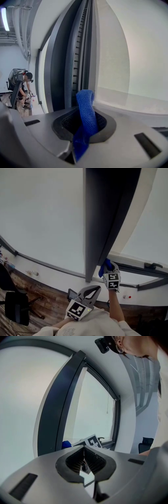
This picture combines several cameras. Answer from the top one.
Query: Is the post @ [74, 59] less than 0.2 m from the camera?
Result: yes
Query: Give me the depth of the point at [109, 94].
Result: 12.8 cm
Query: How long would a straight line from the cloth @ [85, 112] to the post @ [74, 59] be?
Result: 9.5 cm
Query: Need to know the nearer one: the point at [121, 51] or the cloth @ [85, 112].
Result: the cloth @ [85, 112]
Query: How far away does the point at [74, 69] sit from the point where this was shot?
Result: 9.2 cm
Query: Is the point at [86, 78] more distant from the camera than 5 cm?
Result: yes
